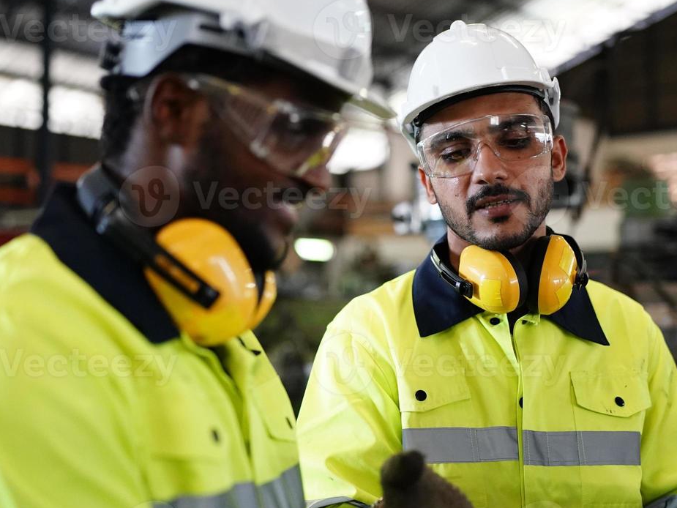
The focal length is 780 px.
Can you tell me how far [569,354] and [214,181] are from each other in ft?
3.91

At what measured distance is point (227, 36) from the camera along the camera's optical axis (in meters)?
1.23

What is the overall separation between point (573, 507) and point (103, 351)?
4.31 feet

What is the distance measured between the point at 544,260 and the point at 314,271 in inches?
366

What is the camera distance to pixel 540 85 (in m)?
2.21

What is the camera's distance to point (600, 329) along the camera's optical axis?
209 centimetres

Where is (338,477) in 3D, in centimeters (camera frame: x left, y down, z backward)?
(0, 52, -186)

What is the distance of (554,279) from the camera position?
1972mm

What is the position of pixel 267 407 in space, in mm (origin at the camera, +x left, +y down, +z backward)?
(126, 275, -1425)

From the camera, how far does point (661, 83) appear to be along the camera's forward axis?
2090cm

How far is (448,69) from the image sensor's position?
2.18m

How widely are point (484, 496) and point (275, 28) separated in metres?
1.26

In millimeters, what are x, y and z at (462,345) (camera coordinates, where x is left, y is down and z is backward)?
(-335, 245, -2084)

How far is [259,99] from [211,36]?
0.40ft

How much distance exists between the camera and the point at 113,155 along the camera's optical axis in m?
1.29

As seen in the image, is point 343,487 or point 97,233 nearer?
point 97,233

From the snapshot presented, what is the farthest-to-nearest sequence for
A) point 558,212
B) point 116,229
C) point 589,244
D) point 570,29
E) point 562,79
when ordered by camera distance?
1. point 570,29
2. point 589,244
3. point 562,79
4. point 558,212
5. point 116,229

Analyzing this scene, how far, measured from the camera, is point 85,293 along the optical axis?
3.65ft

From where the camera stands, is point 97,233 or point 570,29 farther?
point 570,29

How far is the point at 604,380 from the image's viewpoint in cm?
202

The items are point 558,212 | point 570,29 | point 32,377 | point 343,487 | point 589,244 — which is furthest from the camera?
point 570,29

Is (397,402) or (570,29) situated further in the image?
(570,29)

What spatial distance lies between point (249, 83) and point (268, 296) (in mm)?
362
